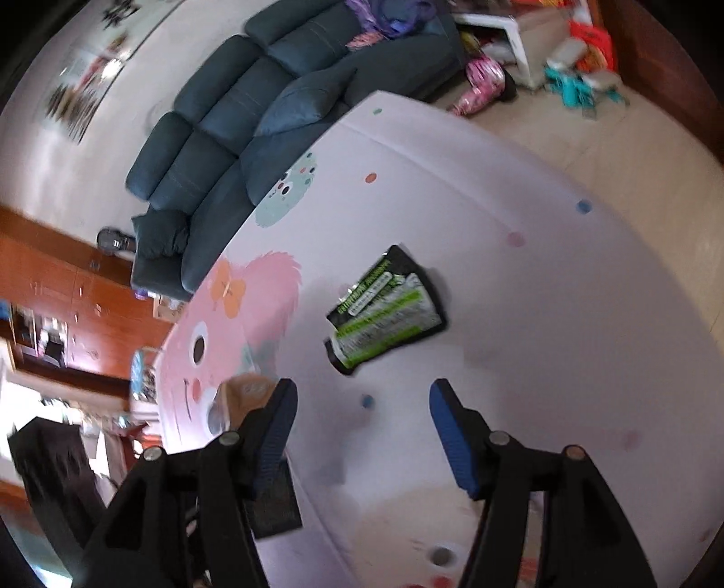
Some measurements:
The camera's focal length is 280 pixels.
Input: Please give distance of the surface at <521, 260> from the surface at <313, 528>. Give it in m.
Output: 0.256
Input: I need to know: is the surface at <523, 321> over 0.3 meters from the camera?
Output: no
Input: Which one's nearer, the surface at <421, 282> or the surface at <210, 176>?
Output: surface at <421, 282>
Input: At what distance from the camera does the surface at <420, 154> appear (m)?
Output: 0.216
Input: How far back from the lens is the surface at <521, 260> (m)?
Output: 0.151
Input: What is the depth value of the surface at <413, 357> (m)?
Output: 0.175
